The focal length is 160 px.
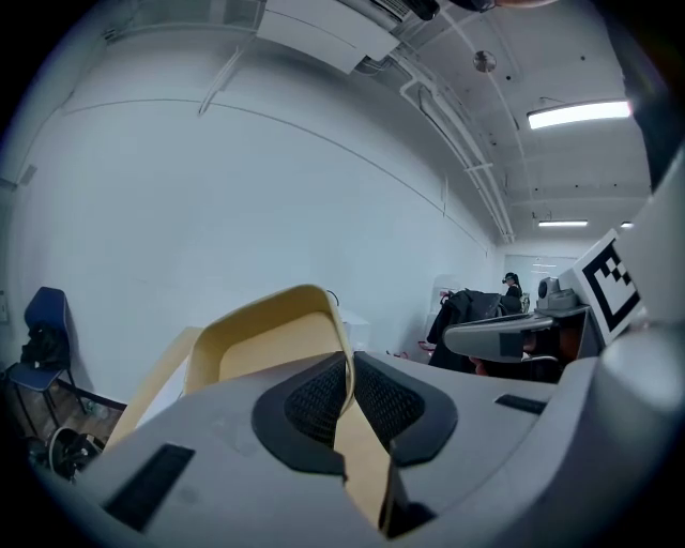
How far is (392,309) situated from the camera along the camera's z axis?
141.3cm

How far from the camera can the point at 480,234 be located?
8.727 ft

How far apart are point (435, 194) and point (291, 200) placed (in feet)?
5.635

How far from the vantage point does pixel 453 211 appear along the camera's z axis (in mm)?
1966

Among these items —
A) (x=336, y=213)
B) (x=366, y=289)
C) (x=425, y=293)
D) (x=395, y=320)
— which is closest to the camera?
(x=336, y=213)

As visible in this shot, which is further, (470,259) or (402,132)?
(470,259)

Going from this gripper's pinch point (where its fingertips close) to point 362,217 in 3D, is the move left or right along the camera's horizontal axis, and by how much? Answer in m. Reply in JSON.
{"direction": "right", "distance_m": 0.133}

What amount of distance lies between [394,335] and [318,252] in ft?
3.525

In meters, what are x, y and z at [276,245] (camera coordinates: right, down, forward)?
(-0.385, -0.161, 0.884)

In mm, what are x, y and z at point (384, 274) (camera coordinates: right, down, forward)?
(344, 8, 1328)

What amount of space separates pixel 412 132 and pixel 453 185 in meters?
1.045

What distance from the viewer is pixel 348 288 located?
1155 mm

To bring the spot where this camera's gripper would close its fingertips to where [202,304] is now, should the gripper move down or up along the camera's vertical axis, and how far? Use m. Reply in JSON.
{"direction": "down", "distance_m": 0.111}

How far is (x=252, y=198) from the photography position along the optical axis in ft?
2.575

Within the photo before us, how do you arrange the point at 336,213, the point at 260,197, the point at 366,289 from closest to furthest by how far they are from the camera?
the point at 260,197, the point at 336,213, the point at 366,289

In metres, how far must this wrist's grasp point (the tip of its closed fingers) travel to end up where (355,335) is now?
0.402

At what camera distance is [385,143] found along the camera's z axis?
49.69 inches

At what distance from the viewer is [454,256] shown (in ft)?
6.642

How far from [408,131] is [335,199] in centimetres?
143.3

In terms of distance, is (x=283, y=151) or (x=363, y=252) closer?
(x=283, y=151)

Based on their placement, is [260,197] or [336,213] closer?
[260,197]

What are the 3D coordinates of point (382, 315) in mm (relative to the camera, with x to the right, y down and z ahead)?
(337, 361, 1354)

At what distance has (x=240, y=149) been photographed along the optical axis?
70.4 centimetres

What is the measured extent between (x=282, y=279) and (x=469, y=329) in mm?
926

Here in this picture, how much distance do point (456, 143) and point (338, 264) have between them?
1842mm

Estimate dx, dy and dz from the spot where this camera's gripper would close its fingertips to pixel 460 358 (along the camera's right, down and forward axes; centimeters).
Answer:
(56.4, 36.0, 52.6)

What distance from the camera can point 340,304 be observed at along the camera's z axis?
44.52 inches
